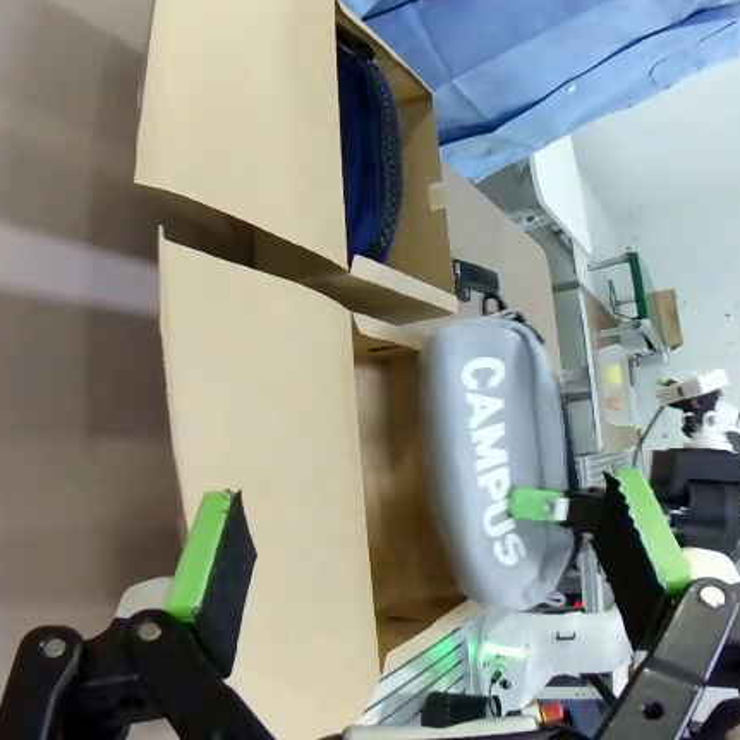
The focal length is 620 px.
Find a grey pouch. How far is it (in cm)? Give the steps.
Location: (491, 404)
Edges: (482, 318), (511, 608)
Size in pixels = √((511 - 482)² + (608 - 318)²) = 291 px
Actual size ≈ 20.6 cm
Depth = focal length · actual size / size in pixels = 620 · 20.6 / 291 = 43.9 cm
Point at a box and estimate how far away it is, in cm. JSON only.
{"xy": [241, 134], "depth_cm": 31.1}
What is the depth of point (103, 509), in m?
0.308
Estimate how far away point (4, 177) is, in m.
0.280
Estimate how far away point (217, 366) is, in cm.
25.1
